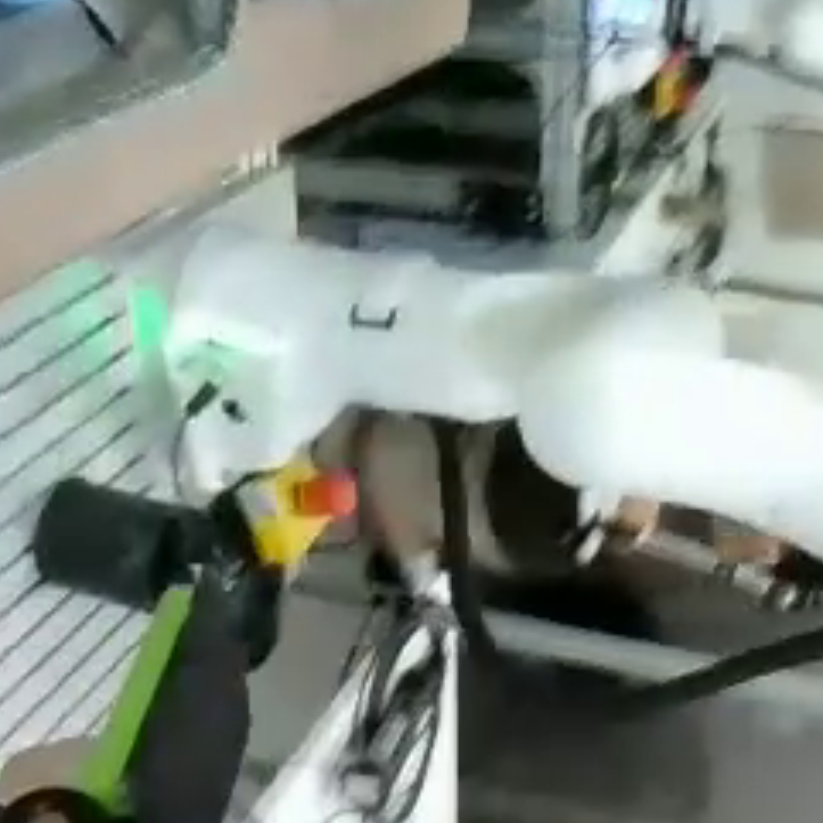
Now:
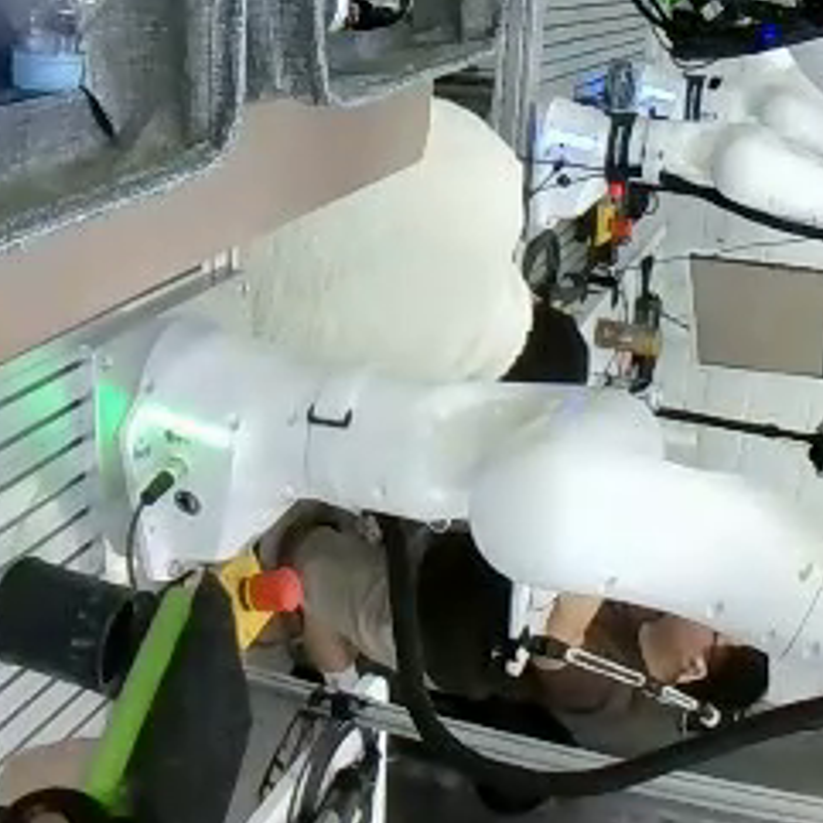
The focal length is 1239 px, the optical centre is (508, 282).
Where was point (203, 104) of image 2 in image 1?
[204, 5]
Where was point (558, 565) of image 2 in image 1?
[610, 473]
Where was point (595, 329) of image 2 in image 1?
[658, 206]
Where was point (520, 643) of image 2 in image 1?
[591, 528]
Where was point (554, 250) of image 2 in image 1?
[613, 127]
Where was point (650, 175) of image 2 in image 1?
[706, 47]
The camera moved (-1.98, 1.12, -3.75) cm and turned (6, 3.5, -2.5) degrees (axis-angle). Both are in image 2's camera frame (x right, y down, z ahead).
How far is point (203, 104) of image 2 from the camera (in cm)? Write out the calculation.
Same point in image 1: (204, 5)
Lens distortion: too large to triangulate
Estimated depth ≈ 59.1 cm
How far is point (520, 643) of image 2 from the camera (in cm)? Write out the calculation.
Same point in image 1: (591, 528)
Lens distortion: too large to triangulate
Estimated depth ≈ 218.8 cm
